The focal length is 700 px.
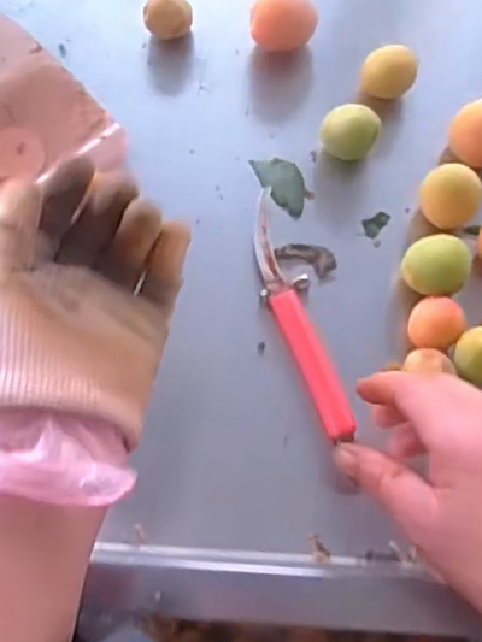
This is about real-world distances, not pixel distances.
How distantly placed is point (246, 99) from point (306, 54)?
5.7 cm

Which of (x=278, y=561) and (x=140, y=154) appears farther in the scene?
(x=140, y=154)

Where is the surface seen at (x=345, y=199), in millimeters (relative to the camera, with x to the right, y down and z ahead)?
(75, -87, 502)

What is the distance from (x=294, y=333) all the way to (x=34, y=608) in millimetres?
231

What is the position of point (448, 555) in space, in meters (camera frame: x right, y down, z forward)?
(0.085, 0.096, 0.295)

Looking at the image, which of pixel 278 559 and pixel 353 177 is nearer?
pixel 278 559

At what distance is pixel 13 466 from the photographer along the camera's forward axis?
0.249 meters

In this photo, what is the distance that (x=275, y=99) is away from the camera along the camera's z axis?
0.511 metres

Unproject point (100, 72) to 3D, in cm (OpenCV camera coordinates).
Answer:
(-10.3, -18.2, 50.3)

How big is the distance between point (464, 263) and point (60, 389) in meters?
0.278

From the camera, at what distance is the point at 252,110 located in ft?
1.648

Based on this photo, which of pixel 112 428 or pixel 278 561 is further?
pixel 278 561

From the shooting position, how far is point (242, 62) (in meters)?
0.516

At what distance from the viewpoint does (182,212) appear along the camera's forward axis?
478 mm

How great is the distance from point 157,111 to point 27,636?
35.8 cm

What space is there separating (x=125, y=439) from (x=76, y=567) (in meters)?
0.052

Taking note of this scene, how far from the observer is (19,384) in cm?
25.6

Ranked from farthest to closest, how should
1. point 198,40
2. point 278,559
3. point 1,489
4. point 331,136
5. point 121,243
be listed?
1. point 198,40
2. point 331,136
3. point 278,559
4. point 121,243
5. point 1,489

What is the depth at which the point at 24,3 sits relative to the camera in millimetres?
517

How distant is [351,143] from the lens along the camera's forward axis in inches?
18.31

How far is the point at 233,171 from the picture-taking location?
485mm

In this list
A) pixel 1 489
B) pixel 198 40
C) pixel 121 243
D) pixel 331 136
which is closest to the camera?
pixel 1 489

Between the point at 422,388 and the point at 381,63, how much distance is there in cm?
25.7
